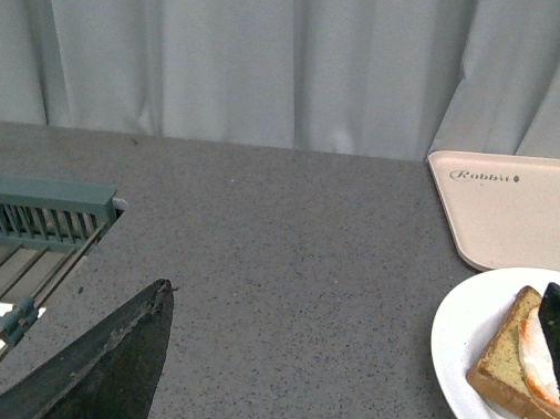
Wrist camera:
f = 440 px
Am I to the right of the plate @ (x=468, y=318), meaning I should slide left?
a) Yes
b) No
b) No
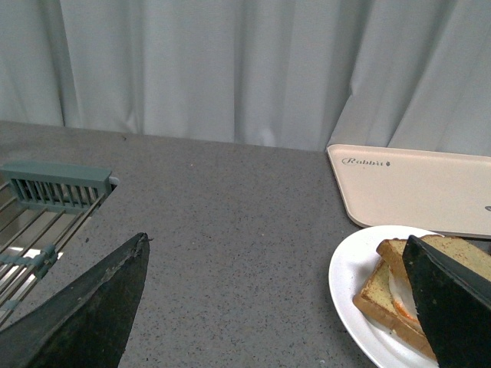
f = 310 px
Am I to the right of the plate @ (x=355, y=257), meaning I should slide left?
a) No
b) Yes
a) No
